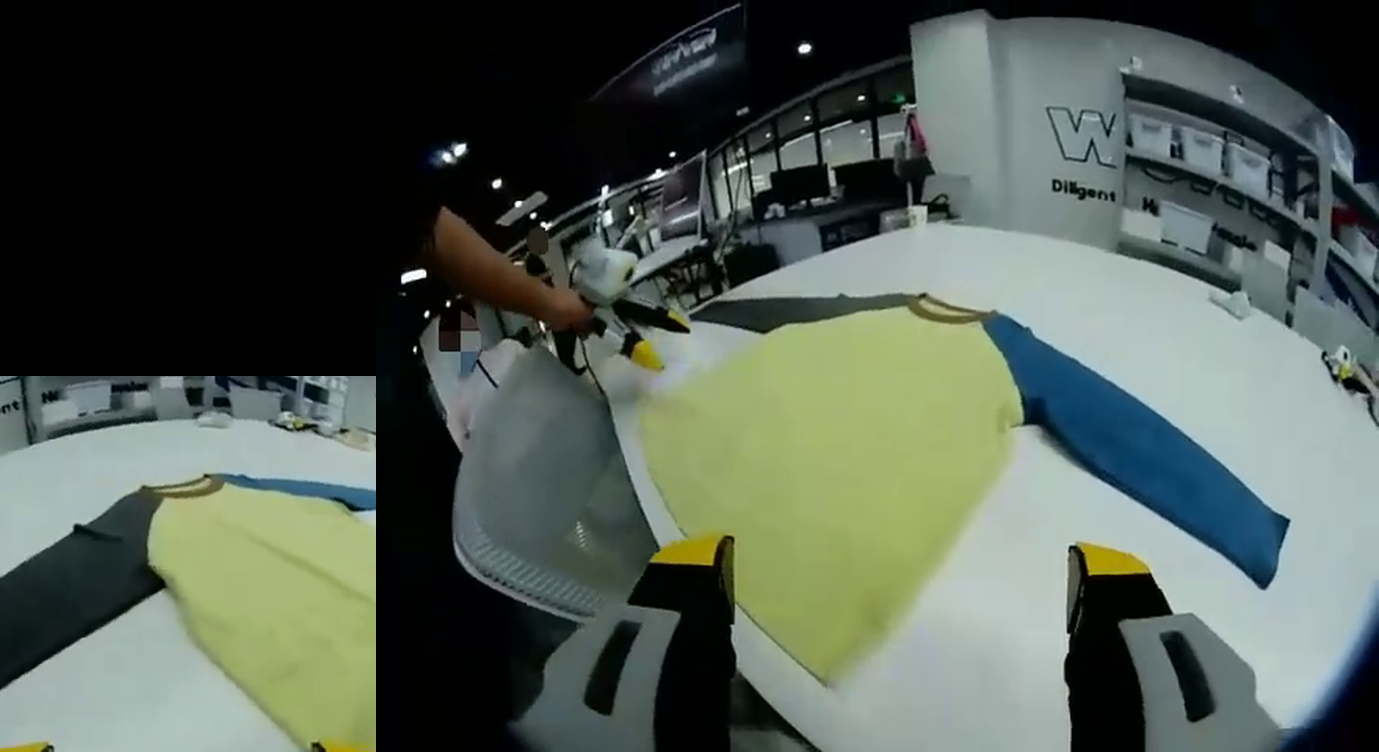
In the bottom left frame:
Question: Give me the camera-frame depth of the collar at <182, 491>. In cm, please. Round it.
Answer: 42 centimeters

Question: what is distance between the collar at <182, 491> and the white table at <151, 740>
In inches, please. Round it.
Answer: 14 inches

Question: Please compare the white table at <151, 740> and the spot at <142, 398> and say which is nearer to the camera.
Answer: the white table at <151, 740>

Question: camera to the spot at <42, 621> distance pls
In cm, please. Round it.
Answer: 21 centimeters

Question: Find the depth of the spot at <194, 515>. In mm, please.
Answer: 350 millimeters

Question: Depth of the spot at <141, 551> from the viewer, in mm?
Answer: 285 millimeters

